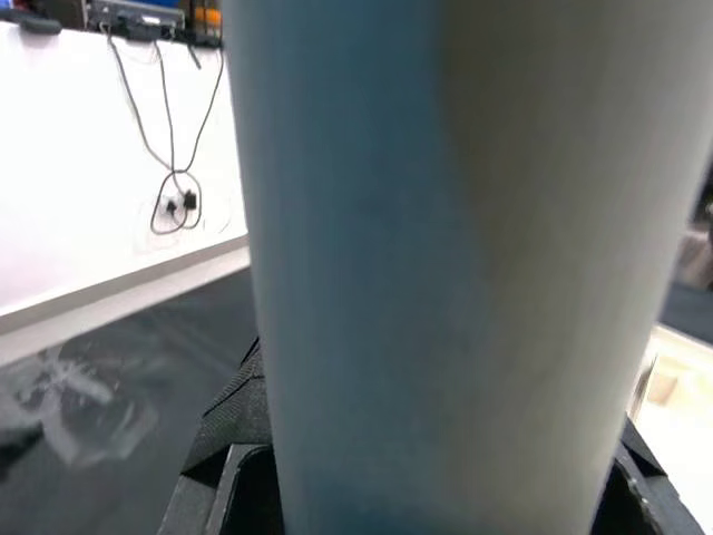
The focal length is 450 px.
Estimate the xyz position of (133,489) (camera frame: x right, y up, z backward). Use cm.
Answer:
(-13.1, -13.2, -26.1)

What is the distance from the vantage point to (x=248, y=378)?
0.255 feet

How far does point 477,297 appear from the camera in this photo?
1.85 inches

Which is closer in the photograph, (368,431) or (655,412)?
(368,431)

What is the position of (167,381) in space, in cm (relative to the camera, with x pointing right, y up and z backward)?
(-14.3, -8.9, -33.5)

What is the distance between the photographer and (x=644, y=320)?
0.171 feet

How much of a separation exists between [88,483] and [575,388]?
299 millimetres

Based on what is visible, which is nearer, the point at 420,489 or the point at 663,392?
the point at 420,489

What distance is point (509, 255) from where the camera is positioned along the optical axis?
4.5 centimetres

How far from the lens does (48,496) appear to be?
0.251 metres

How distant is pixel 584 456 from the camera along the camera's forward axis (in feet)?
0.188

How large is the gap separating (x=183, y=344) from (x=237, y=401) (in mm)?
329

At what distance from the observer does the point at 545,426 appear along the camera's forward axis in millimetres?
53

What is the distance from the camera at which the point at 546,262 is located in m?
0.045

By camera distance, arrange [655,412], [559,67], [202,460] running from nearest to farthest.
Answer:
1. [559,67]
2. [202,460]
3. [655,412]

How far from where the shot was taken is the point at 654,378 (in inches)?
14.41

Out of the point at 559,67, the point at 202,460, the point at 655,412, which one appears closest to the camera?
the point at 559,67

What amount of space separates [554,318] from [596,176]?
0.015 m

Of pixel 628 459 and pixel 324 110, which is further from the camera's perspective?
pixel 628 459

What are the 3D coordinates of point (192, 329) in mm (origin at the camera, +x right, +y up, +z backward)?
(-145, -58, -391)

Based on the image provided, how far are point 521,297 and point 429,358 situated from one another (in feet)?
0.039

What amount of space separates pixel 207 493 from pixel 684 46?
7.4 centimetres
